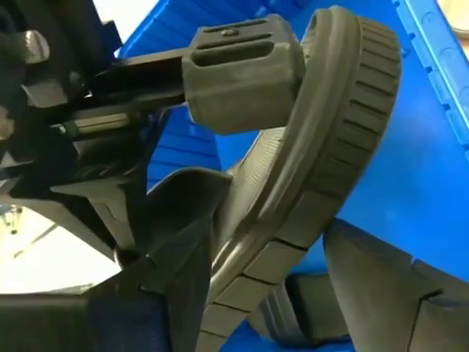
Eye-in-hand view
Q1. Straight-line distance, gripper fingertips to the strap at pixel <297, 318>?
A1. 39.2 cm

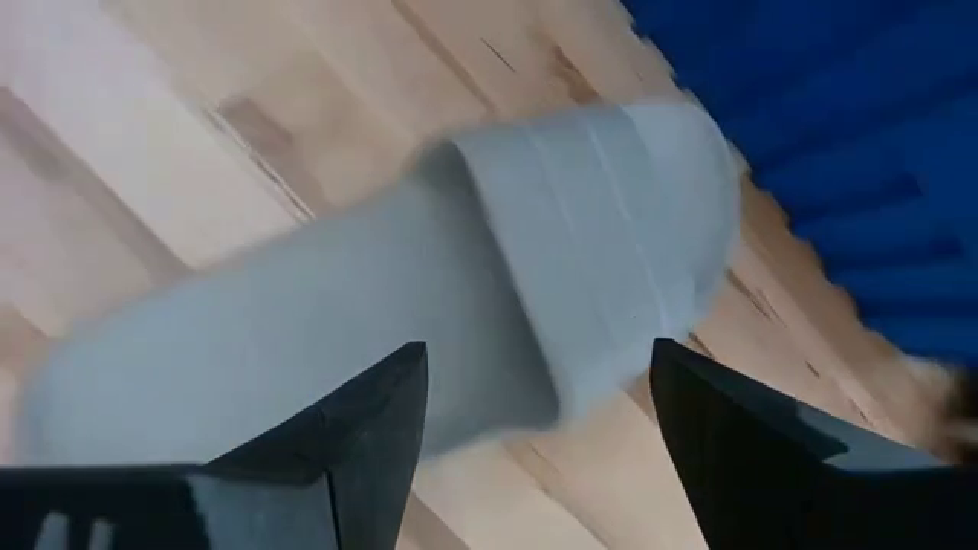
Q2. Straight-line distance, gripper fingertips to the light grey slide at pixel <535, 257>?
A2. 6.0 cm

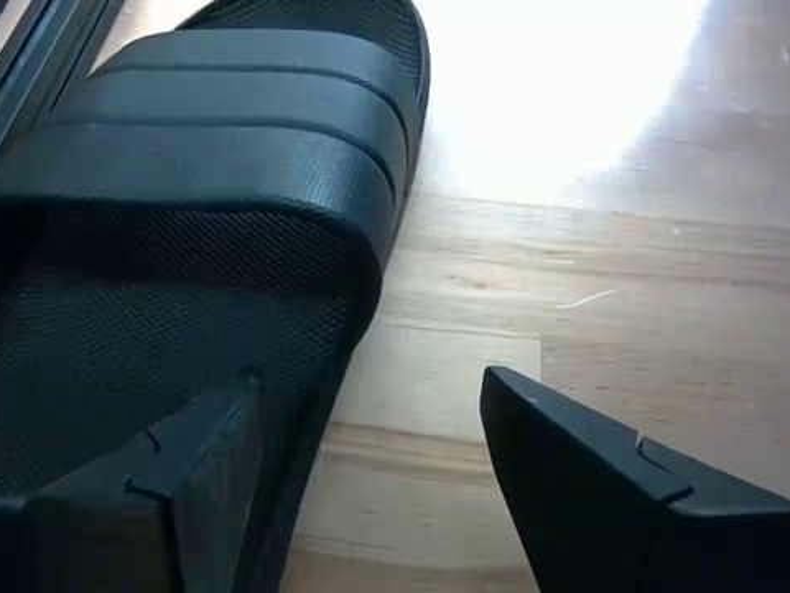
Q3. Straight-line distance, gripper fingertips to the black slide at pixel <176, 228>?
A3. 5.9 cm

